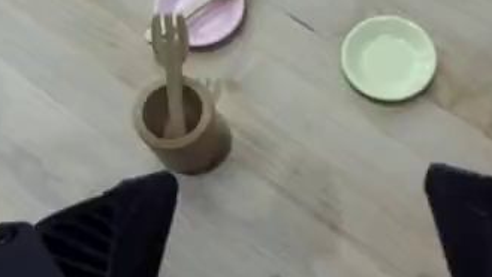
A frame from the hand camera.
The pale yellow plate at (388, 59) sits 18.3 in from the camera.
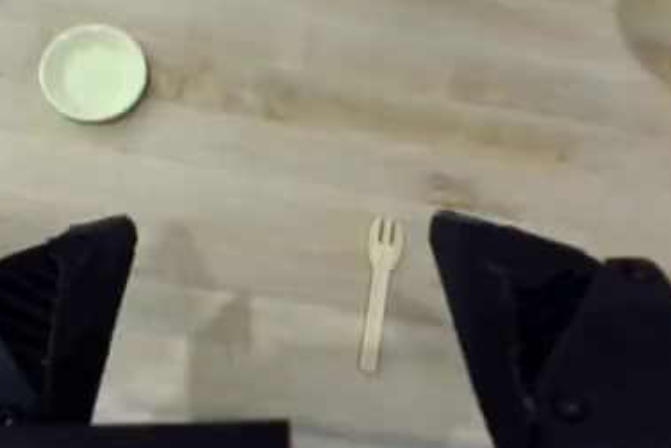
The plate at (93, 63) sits 19.7 in from the camera.
